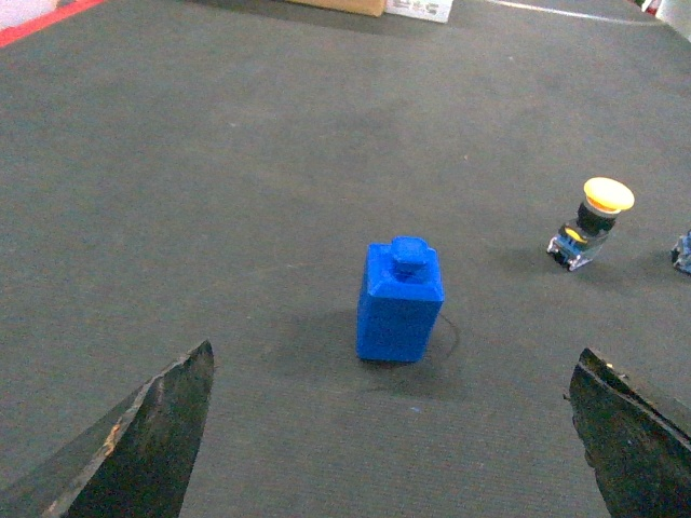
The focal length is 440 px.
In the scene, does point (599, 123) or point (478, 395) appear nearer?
point (478, 395)

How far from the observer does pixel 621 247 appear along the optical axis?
1.421ft

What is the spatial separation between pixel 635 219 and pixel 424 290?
34.9 centimetres

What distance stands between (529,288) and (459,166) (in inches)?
7.80

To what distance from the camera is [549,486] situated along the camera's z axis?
10.16 inches

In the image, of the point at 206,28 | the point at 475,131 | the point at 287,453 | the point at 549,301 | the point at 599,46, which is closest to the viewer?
the point at 287,453

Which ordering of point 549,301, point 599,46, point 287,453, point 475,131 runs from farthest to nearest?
point 599,46 > point 475,131 > point 549,301 > point 287,453

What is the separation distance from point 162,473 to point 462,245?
0.361 metres

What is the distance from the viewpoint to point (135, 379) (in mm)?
275

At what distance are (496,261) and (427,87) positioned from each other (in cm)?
40.1

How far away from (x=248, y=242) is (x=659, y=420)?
0.340 metres

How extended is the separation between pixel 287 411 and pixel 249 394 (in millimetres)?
27

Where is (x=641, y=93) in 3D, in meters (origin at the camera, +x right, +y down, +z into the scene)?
(0.525, -0.325, 0.794)

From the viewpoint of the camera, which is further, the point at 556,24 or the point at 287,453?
the point at 556,24

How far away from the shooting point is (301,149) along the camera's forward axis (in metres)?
0.499

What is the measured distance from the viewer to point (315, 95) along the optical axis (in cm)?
61.3

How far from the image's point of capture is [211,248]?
368 millimetres

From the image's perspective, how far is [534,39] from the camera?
95.6 centimetres

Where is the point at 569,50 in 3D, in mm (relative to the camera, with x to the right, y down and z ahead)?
(461, -475, 933)

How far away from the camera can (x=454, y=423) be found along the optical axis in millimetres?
279

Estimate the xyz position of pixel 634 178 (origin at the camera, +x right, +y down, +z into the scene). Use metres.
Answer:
(0.355, -0.116, 0.551)

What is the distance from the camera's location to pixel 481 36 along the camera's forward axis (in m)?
0.925
